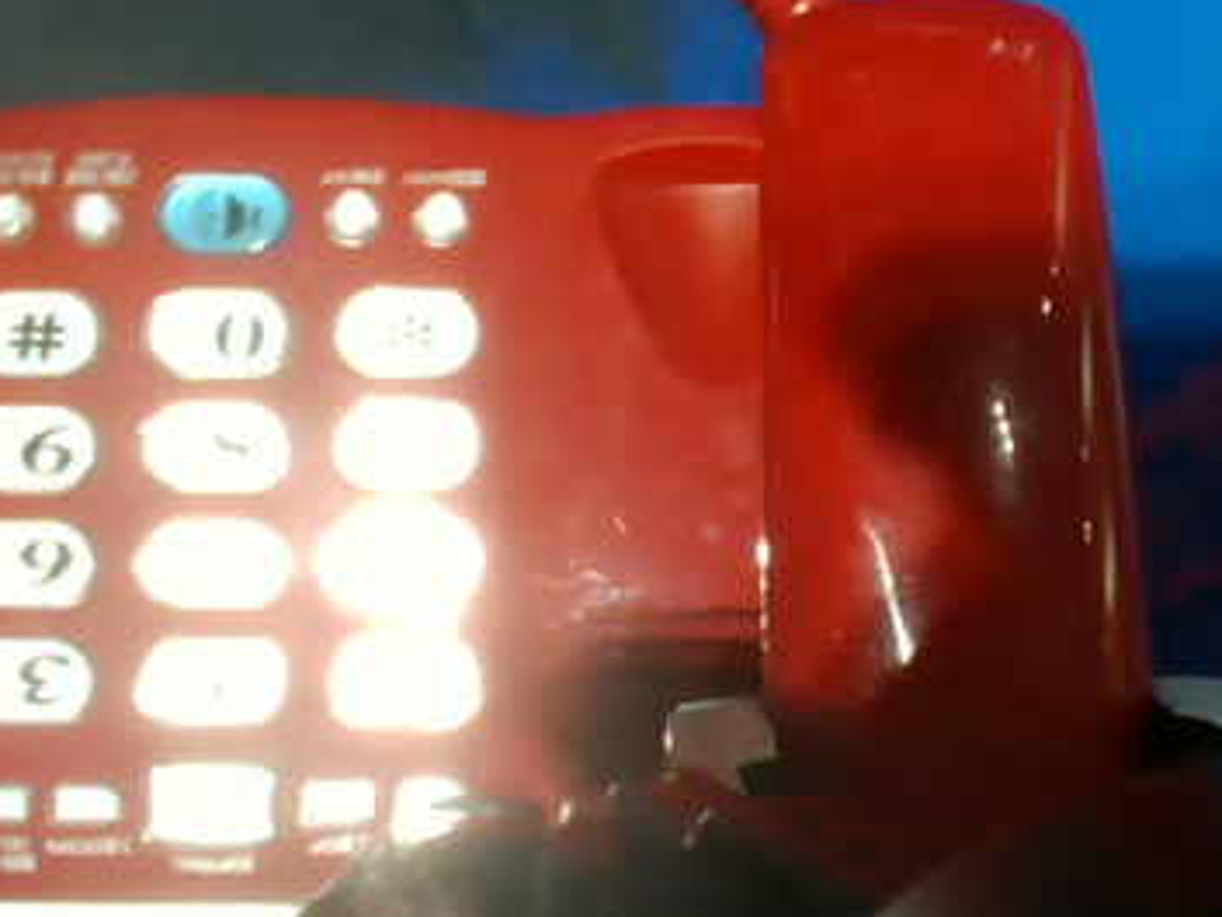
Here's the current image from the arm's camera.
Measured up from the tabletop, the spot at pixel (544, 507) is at 1.5 in.
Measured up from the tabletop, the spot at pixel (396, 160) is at 1.0 in.
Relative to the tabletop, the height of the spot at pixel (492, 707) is 1.8 in.
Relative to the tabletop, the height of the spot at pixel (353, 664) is 1.8 in.
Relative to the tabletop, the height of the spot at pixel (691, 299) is 1.1 in.
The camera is 11.4 in above the tabletop.
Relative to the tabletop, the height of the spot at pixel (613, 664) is 1.7 in.
